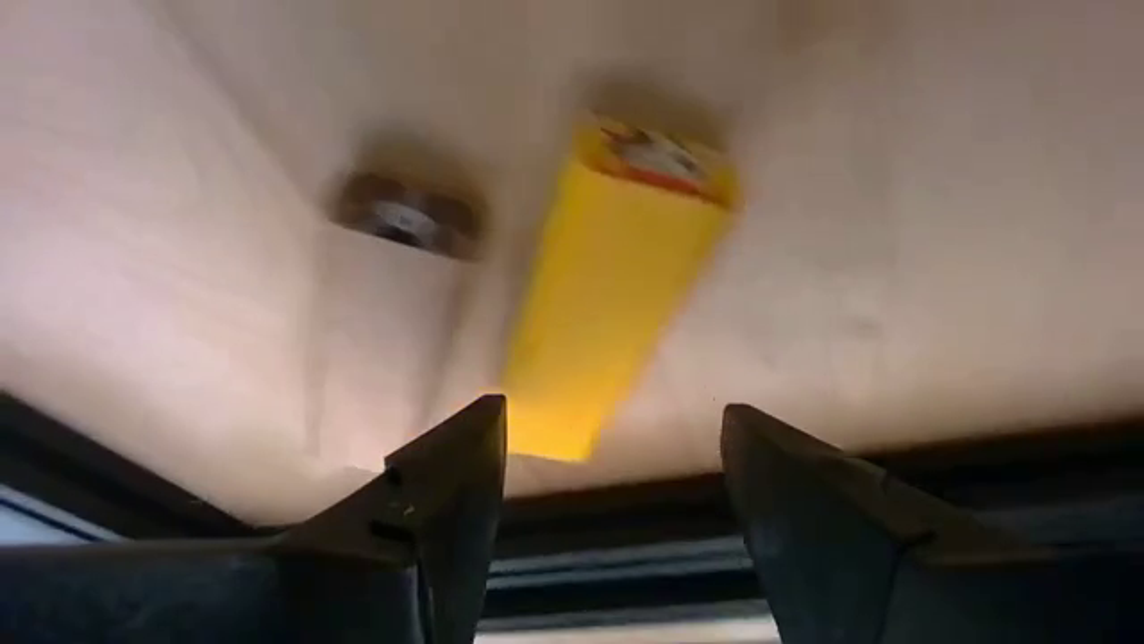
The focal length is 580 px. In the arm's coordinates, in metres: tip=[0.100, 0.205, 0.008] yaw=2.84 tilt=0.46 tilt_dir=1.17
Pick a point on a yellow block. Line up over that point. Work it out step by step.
Yellow block: at (605, 287)
Going straight down, the gripper lands at: (629, 353)
Error right in the image ~ -0.006 m
Error up in the image ~ 0.030 m
Image right, in the arm's axes = (cos(yaw), sin(yaw)) = (cos(2.84), sin(2.84)) = (-0.955, 0.297)
Image up, in the arm's axes = (-sin(yaw), cos(yaw)) = (-0.297, -0.955)
Move = error right * image right + error up * image up = -0.006 * (-0.955, 0.297) + 0.030 * (-0.297, -0.955) = (-0.003, -0.030) m
Goal = tip + move = (0.100, 0.205) + (-0.003, -0.030) = (0.097, 0.175) m
Length of the move = sqrt((-0.003)**2 + (-0.030)**2) = 0.030 m
Lined up already (within 0.02 m)? 0.030 >= 0.02, so no
